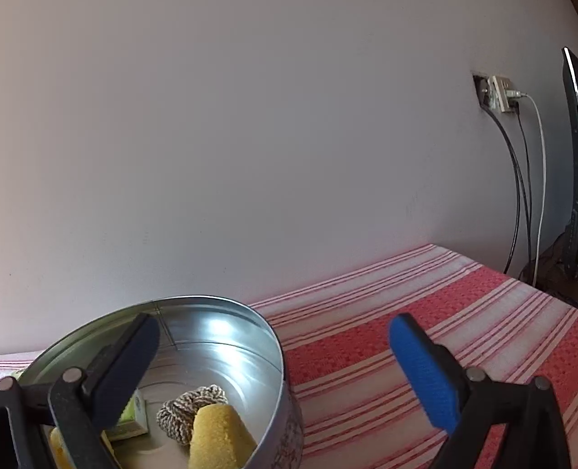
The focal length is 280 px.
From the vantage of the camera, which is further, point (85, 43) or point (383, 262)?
point (383, 262)

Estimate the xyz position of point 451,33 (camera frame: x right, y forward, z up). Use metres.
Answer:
(0.323, 0.365, 0.389)

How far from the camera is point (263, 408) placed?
199 millimetres

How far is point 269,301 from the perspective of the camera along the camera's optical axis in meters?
0.384

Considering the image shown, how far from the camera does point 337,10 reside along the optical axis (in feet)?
1.013

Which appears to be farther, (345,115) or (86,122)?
(345,115)

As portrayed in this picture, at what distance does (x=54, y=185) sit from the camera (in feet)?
0.896

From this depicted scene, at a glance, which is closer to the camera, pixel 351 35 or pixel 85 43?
pixel 85 43

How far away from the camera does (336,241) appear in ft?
1.322

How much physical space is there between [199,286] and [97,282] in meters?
0.153

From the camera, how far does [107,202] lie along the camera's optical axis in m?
0.303

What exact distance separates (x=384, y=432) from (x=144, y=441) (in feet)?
0.641

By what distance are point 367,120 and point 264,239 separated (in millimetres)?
225

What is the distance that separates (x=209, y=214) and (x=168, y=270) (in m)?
0.095

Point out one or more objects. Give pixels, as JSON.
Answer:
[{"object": "striped cloth", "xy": [417, 312]}, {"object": "dark monitor", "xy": [576, 162]}]

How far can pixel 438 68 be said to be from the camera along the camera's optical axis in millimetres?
377

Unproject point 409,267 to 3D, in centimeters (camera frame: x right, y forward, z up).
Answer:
(18.2, 39.2, -4.9)

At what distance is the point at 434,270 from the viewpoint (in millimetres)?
361
